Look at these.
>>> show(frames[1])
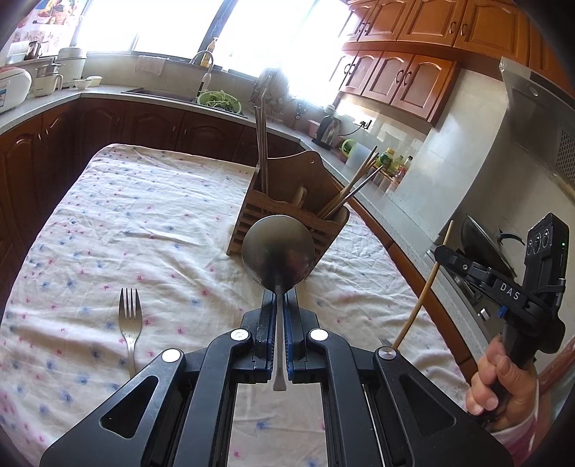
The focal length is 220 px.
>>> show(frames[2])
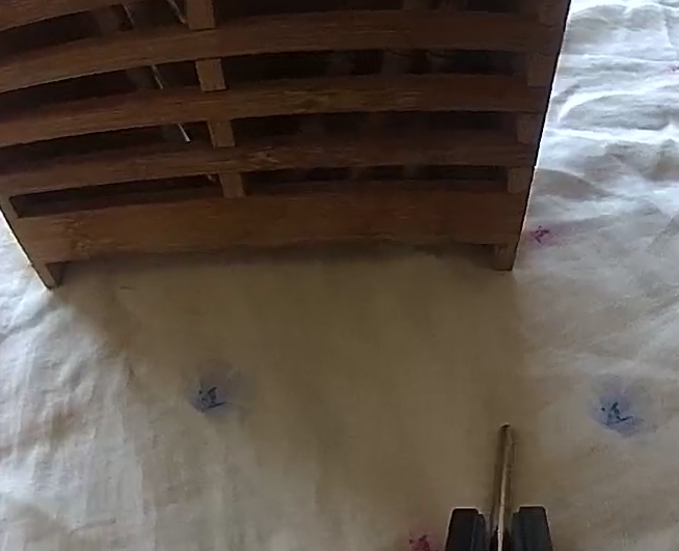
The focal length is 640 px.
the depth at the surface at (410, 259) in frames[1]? approximately 57 centimeters
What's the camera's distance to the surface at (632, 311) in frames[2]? approximately 16 centimeters
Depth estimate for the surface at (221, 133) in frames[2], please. approximately 14 centimeters
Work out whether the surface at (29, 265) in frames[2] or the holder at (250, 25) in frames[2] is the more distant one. the surface at (29, 265) in frames[2]
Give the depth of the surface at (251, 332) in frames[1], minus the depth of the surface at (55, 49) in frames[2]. -5 centimeters
